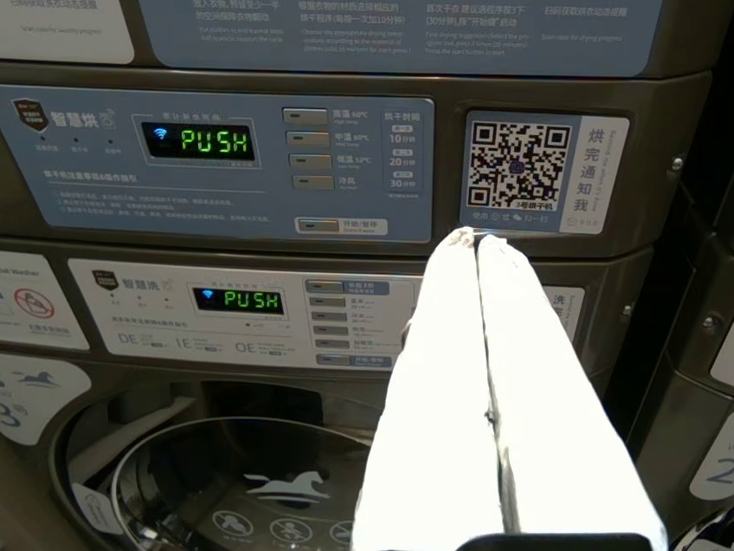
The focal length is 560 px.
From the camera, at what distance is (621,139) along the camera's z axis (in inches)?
13.46

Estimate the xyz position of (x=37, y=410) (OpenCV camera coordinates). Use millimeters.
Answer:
(-334, 138, 611)

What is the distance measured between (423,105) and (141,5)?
0.538ft

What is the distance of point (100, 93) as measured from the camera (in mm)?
365

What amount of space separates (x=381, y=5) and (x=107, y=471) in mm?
595

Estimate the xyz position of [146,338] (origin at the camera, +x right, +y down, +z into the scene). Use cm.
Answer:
(-18.5, 5.3, 50.1)

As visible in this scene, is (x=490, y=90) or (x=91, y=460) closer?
(x=490, y=90)

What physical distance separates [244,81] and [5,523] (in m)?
0.759

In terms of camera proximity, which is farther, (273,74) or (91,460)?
(91,460)

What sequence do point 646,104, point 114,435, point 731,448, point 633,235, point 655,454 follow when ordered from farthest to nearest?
point 114,435 → point 655,454 → point 731,448 → point 633,235 → point 646,104

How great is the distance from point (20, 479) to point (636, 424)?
75.5 centimetres

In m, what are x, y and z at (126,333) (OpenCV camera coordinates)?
(-0.202, 0.050, 0.503)

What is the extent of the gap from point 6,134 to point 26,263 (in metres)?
0.117

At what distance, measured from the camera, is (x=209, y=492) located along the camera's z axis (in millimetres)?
690

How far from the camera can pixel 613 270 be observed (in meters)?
0.408

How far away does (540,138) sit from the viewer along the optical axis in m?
0.347

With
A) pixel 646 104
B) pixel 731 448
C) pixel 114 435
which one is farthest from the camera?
pixel 114 435

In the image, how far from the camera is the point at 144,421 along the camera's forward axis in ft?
1.975

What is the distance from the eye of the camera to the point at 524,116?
339mm

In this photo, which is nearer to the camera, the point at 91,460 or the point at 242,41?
the point at 242,41

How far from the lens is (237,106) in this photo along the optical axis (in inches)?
13.96

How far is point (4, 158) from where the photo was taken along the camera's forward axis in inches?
16.16

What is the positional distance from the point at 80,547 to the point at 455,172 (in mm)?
806
